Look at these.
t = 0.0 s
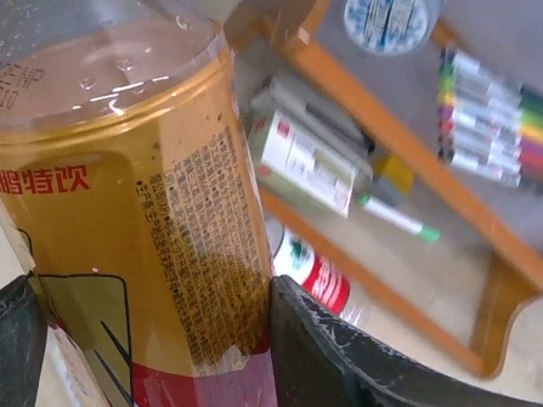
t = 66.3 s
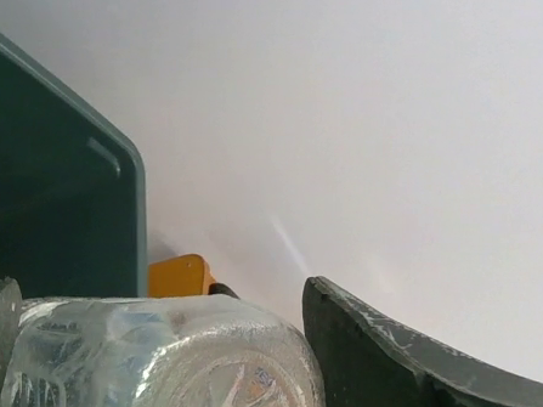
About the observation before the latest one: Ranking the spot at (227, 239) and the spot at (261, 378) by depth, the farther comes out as the spot at (261, 378).
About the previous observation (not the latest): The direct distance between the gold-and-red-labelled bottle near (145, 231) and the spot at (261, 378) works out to 6.0 centimeters.
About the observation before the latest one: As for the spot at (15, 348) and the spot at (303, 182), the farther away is the spot at (303, 182).
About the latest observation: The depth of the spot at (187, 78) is 38.9 centimeters.
